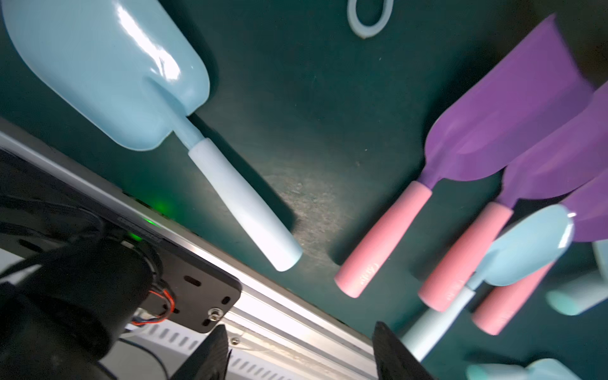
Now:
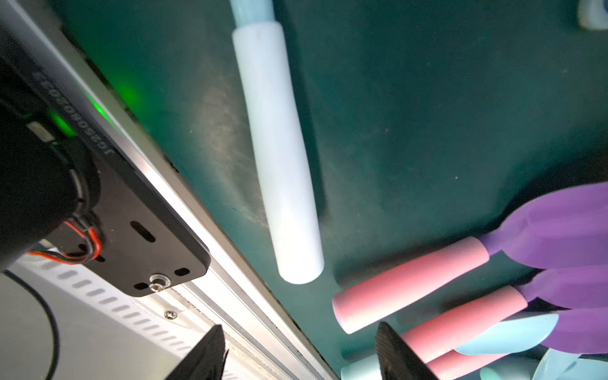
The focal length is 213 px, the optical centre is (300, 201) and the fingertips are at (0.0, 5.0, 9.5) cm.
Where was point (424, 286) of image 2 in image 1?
[393, 236]
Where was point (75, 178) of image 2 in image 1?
[147, 261]
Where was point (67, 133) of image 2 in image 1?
[138, 239]
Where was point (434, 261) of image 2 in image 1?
[392, 214]
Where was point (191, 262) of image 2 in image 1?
[229, 290]
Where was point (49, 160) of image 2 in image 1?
[134, 256]
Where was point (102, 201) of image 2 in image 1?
[165, 271]
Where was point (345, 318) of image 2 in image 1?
[346, 286]
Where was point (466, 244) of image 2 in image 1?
[410, 189]
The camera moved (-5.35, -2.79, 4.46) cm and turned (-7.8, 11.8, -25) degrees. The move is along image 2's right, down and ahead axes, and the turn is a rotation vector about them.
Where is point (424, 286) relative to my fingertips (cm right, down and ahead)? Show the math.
Match in image 1: (393, 236)
Lens distortion: small
With the camera's turn undone = (393, 236) rotated by (7.8, -11.8, 25) degrees = (329, 230)
Shift in x = 329 - 424 = -95 px
Pixels from centre = 329 - 300 = 29 px
Depth = (focal length × move right - pixels from centre × move ahead) / shift = (213 × (-5.35) - 29 × 4.46) / (-95) = (-1139.55 - 129.34) / (-95) = -1268.89 / (-95) = 13.4 cm
Right of the camera ≈ 7.8 cm
Down from the camera ≈ 5.0 cm
Offset = (right, down, depth) - fingertips = (7.8, 5.0, 13.4) - (0.0, 5.0, 9.5) = (7.8, 0.0, 3.9) cm
Would the fingertips close on that exact spot? no
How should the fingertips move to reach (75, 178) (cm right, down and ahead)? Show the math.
Match in image 1: (147, 261)
Lens distortion: small, but non-square pixels can throw off triangulation
Depth ≈ 9.3 cm
Right of the camera = (x - centre x) × depth / focal length = (75 - 300) × 9.3 / 213 = -9.8 cm
Down from the camera = (y - centre y) × depth / focal length = (178 - 201) × 9.3 / 213 = -1.0 cm
Offset = (right, down, depth) - fingertips = (-9.8, -1.0, 9.3) - (0.0, 5.0, 9.5) = (-9.8, -6.0, -0.2) cm
Would the fingertips close on that exact spot? no
